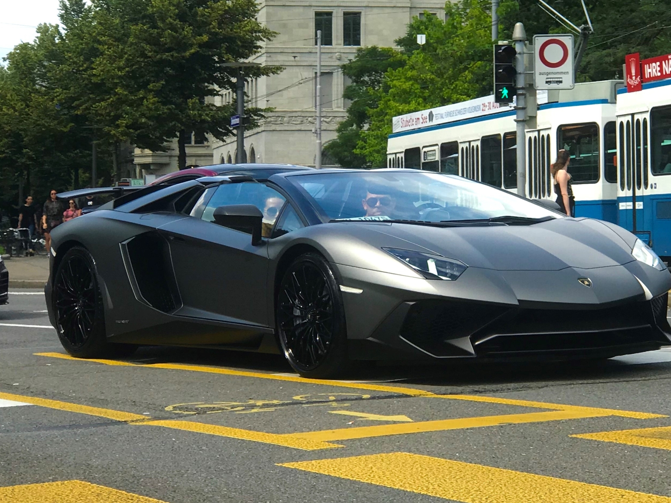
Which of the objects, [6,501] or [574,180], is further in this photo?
[574,180]

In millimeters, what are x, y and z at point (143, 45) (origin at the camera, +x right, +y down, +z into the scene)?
(-6581, -7071, 52630)

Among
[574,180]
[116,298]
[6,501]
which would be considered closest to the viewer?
[6,501]

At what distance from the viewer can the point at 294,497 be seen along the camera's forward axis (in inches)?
186

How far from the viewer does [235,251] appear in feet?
28.5

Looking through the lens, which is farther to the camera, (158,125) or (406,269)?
(158,125)

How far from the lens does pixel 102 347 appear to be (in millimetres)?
9976

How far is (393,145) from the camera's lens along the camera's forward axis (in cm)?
3687

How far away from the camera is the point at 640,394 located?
7.09 m

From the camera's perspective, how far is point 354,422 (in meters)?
6.39

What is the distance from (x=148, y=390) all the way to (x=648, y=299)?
8.55 ft

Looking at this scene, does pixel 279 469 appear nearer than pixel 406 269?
Yes

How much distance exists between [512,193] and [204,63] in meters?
45.4

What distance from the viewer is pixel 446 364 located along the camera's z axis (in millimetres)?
7996

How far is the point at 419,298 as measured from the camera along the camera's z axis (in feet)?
24.4

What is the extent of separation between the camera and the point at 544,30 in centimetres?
5490

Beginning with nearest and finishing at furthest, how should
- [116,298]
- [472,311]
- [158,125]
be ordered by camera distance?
[472,311], [116,298], [158,125]

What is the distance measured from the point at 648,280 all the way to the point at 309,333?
1.79m

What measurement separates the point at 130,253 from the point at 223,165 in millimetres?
799

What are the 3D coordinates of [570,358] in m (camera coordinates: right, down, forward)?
(1.20, 0.55, 7.81)

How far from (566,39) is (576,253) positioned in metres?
13.2

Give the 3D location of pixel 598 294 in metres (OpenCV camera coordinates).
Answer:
(1.31, 0.21, 7.57)

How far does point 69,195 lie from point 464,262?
193 inches
